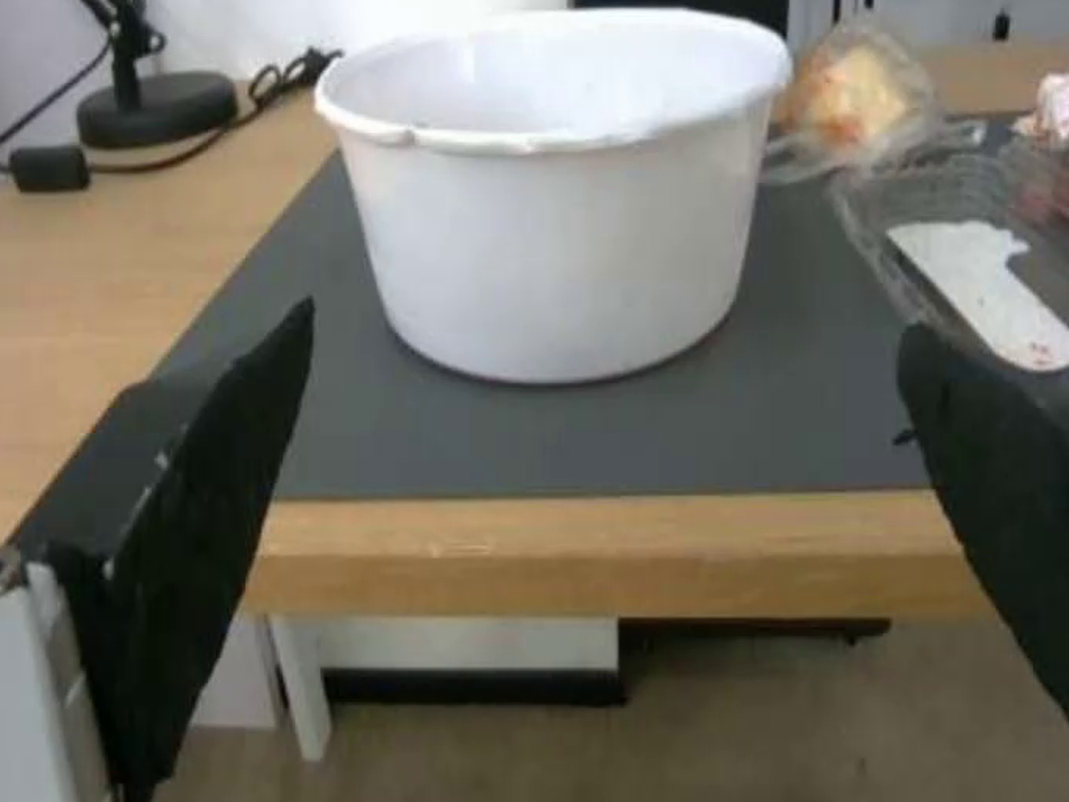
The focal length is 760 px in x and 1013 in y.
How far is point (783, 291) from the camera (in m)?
0.40
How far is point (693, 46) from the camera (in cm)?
44.4
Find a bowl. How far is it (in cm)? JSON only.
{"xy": [563, 191], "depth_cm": 30.3}
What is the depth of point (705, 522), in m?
0.27
